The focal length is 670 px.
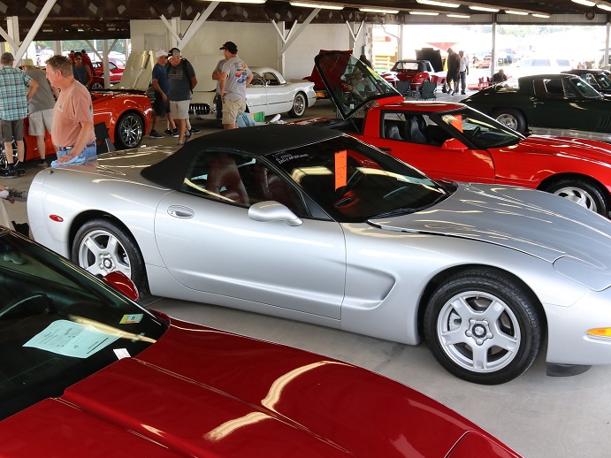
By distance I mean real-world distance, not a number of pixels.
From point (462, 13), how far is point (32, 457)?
28.6 m

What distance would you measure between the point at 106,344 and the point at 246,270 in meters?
1.92

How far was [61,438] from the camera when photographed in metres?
1.91

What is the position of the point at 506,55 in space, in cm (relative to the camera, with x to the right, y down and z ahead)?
(1467, -1271, 4876)

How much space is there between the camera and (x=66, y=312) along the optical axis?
8.50ft

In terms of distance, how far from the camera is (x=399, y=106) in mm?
7336

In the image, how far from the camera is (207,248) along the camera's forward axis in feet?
14.7

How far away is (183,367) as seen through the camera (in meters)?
2.36

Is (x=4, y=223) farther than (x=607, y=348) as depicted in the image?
Yes

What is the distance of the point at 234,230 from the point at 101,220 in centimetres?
122

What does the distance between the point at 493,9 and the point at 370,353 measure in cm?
2295

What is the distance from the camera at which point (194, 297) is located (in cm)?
467

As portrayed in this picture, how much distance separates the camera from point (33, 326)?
8.08 feet

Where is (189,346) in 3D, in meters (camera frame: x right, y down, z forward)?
(-0.44, 0.44, 2.53)

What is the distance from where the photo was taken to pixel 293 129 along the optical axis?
4.99 m

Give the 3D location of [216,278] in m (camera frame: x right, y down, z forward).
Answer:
(-0.60, 0.33, 4.49)

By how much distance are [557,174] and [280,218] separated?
372 cm

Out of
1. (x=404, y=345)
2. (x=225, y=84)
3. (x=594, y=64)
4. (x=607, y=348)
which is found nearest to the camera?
(x=607, y=348)

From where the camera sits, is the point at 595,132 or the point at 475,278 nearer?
the point at 475,278

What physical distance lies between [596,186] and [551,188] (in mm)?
414

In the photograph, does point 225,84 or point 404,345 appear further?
point 225,84

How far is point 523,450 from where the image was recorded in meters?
3.31

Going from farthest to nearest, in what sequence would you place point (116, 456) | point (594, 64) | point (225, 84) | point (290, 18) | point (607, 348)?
point (594, 64), point (290, 18), point (225, 84), point (607, 348), point (116, 456)
